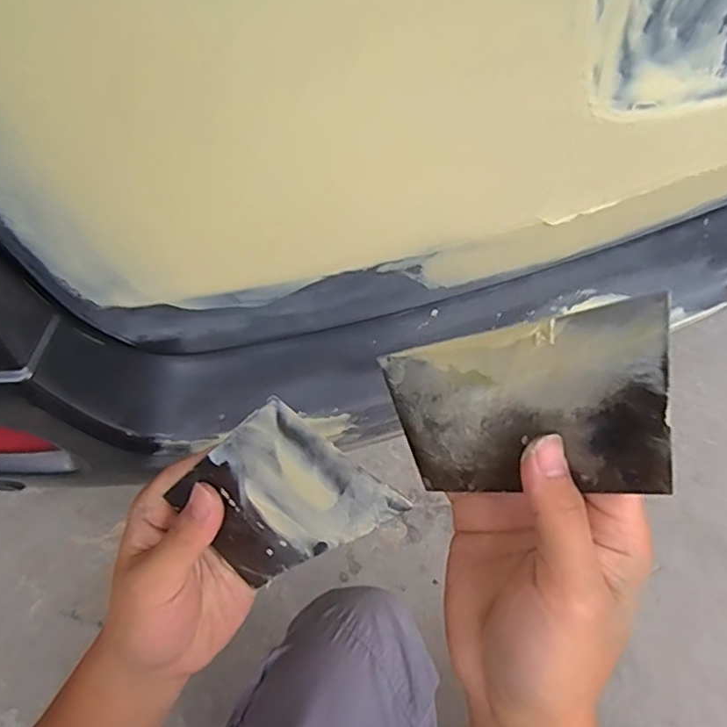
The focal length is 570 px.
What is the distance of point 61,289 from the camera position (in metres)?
0.283

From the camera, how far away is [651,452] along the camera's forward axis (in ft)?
0.730

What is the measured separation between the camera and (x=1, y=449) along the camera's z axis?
362mm

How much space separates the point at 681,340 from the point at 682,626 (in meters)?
0.516

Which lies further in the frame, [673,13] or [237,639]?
[237,639]

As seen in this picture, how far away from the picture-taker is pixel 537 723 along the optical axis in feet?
0.785

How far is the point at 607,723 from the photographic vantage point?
82.7 cm

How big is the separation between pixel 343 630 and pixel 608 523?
450 mm

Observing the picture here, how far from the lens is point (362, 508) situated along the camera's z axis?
0.249 meters

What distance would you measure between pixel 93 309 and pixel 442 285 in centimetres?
22.8

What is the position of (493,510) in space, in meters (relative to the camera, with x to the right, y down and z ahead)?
(0.061, 0.070, 0.282)

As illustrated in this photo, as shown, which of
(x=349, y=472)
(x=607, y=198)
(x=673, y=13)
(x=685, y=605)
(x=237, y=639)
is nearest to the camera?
(x=349, y=472)

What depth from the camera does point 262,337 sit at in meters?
0.390

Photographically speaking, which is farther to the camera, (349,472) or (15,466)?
(15,466)

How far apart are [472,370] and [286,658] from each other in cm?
47.9

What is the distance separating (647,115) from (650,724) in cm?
83.6

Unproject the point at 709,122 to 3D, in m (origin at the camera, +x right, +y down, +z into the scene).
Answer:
(0.202, -0.142, 0.351)

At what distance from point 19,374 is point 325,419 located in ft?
0.650

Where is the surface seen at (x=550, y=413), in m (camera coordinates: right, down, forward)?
(0.076, 0.020, 0.243)

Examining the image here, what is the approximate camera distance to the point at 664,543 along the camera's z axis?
0.949 m

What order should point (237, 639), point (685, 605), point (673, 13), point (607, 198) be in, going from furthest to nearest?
point (685, 605)
point (237, 639)
point (607, 198)
point (673, 13)

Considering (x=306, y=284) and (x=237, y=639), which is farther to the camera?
(x=237, y=639)

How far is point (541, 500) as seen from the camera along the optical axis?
0.763 ft
